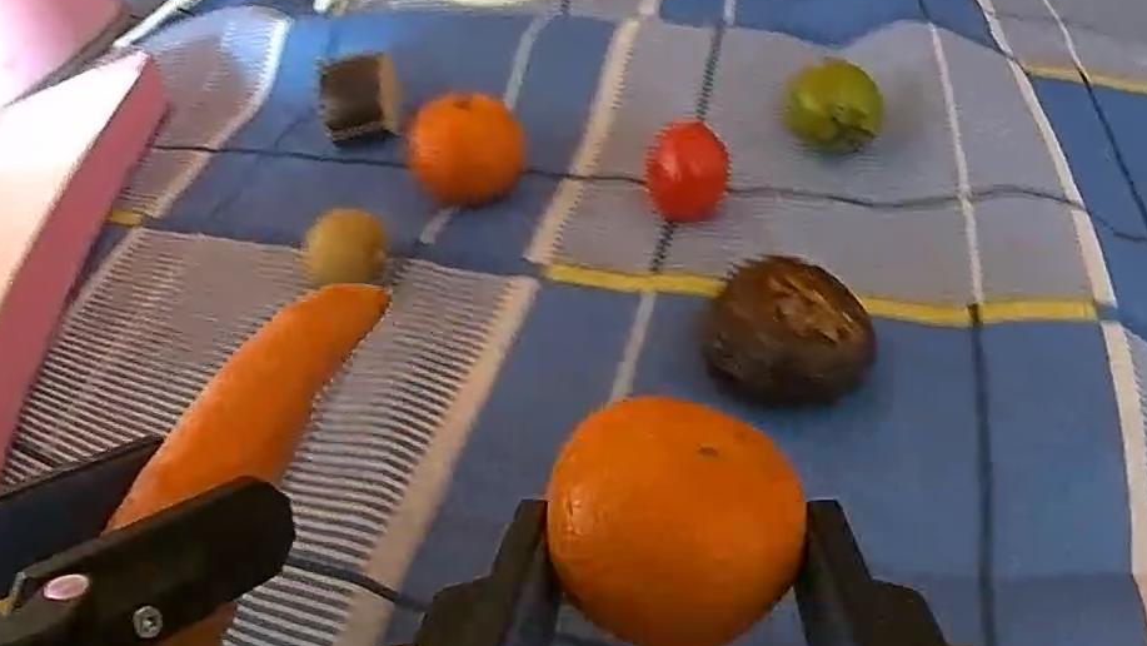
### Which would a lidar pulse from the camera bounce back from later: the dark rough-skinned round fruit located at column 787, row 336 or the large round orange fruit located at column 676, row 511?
the dark rough-skinned round fruit

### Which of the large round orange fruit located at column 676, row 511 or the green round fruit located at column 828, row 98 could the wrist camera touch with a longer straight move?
the green round fruit

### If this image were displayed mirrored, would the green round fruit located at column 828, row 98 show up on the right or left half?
left

